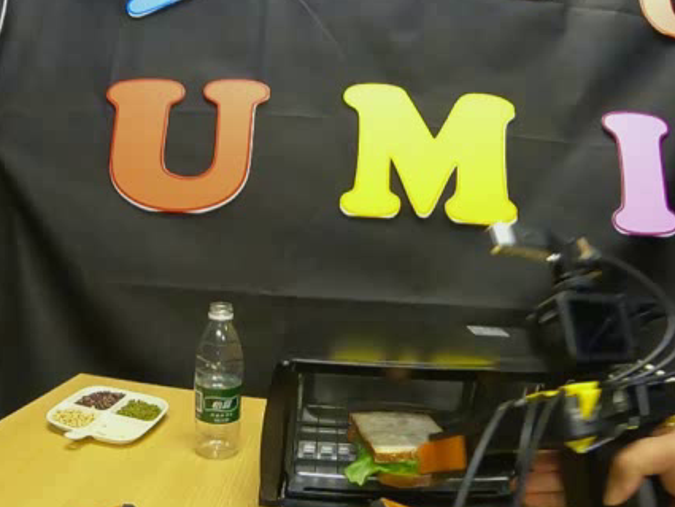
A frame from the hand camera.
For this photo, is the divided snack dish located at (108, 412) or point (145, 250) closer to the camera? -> The divided snack dish located at (108, 412).
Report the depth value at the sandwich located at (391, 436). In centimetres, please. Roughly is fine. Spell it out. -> Forty-seven centimetres.
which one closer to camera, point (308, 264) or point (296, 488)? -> Point (296, 488).
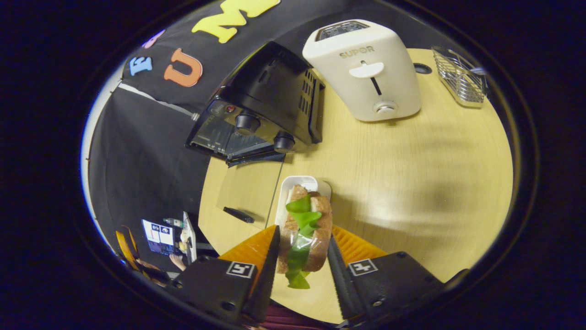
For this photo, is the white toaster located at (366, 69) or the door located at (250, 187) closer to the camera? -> The white toaster.
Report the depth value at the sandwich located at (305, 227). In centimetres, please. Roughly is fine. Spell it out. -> Eleven centimetres.
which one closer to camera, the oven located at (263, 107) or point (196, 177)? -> The oven located at (263, 107).
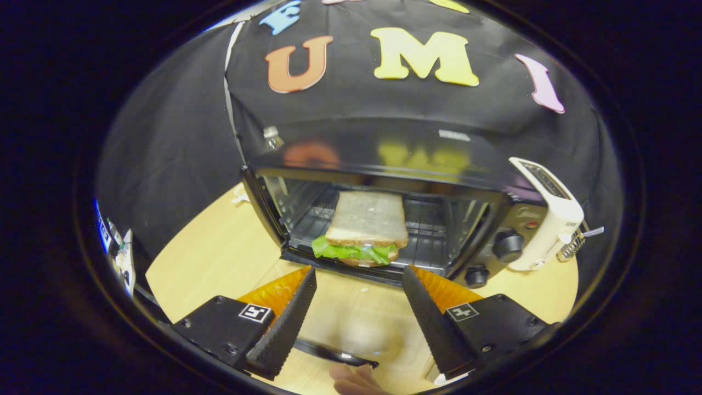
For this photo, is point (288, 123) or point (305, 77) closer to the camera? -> Point (305, 77).
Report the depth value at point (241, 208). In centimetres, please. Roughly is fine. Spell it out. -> Forty-five centimetres.
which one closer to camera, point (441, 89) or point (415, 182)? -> Point (415, 182).
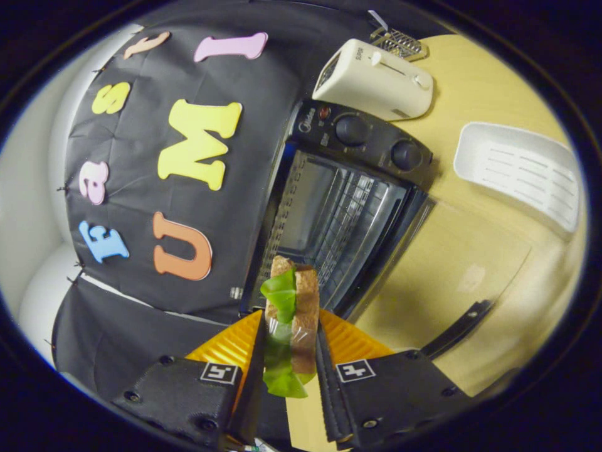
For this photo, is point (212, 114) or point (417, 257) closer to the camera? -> Point (417, 257).
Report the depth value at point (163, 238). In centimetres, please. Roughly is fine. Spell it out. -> Seventy centimetres.
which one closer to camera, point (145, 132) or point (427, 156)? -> Point (427, 156).
